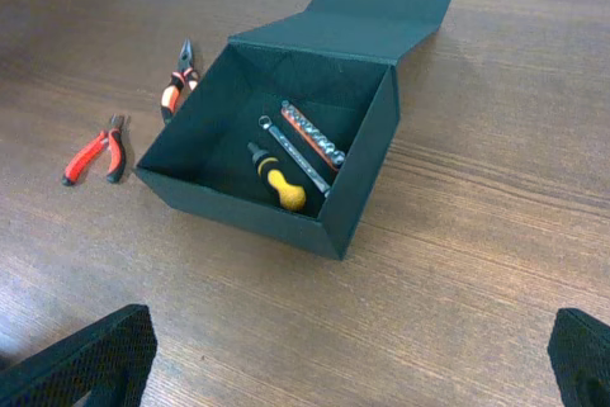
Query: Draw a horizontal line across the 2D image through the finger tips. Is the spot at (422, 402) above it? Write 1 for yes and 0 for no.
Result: 0.
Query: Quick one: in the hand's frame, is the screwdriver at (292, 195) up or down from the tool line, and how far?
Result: Down 11.0 cm.
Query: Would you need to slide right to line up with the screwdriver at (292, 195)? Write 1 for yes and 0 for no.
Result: 0
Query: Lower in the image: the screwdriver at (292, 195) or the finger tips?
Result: The finger tips.
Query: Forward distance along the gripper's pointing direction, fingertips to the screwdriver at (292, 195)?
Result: Approx. 28.2 cm.
